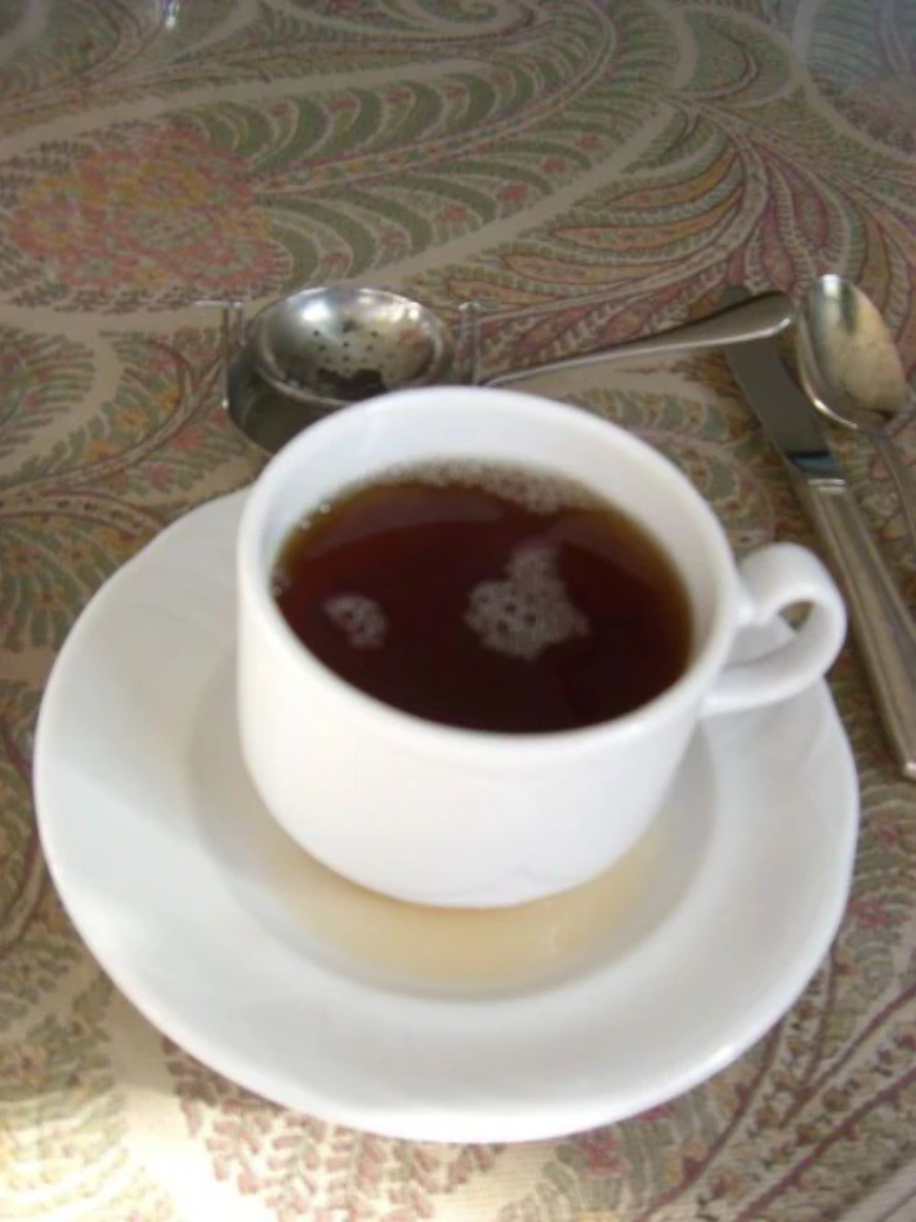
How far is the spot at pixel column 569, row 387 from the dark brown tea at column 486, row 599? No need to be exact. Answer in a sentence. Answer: The actual distance between the spot at pixel column 569, row 387 and the dark brown tea at column 486, row 599 is close to 0.14 meters.
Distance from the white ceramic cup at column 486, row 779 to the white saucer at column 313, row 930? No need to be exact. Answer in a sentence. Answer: The distance of the white saucer at column 313, row 930 from the white ceramic cup at column 486, row 779 is about 0.05 meters.
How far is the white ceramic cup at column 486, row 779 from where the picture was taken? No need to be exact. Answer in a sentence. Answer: From where the picture was taken, the white ceramic cup at column 486, row 779 is about 0.32 meters away.
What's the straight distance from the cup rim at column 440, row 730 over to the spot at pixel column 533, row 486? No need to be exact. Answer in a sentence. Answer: In the real scene, the cup rim at column 440, row 730 and the spot at pixel column 533, row 486 are separated by 0.08 meters, point to point.
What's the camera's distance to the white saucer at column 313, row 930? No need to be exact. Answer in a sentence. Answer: From the viewpoint of this photo, the white saucer at column 313, row 930 is 0.35 meters away.
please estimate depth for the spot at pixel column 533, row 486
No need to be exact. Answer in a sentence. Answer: The spot at pixel column 533, row 486 lies at roughly 0.38 meters from the camera.
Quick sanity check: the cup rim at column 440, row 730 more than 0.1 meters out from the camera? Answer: yes
